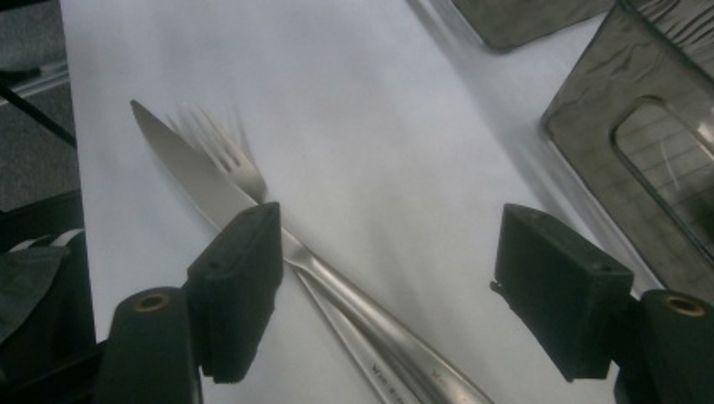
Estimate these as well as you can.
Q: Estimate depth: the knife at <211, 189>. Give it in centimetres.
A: 17.2 cm.
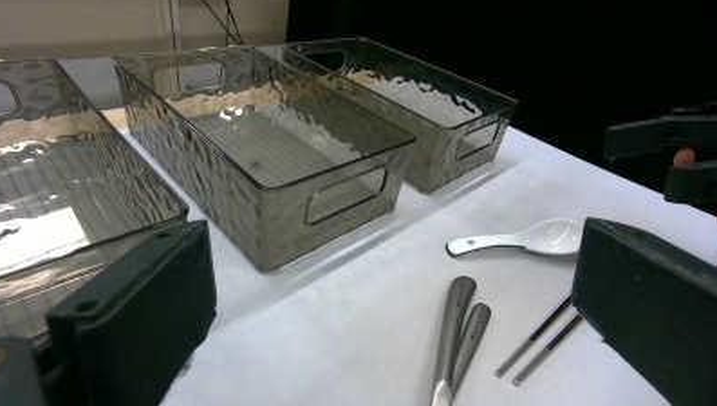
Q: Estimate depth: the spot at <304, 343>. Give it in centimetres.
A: 24.6 cm.
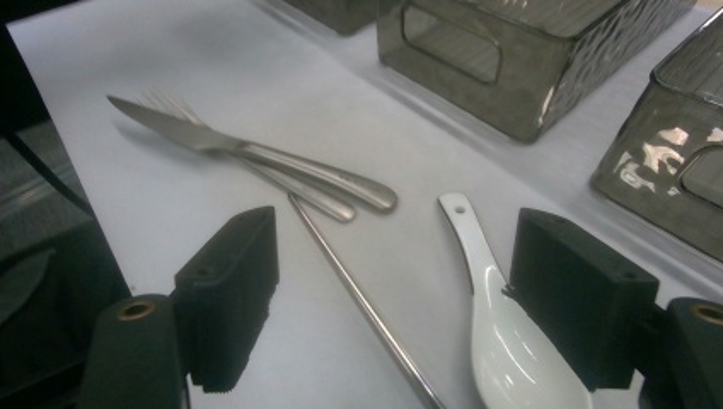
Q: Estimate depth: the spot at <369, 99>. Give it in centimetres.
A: 29.0 cm.
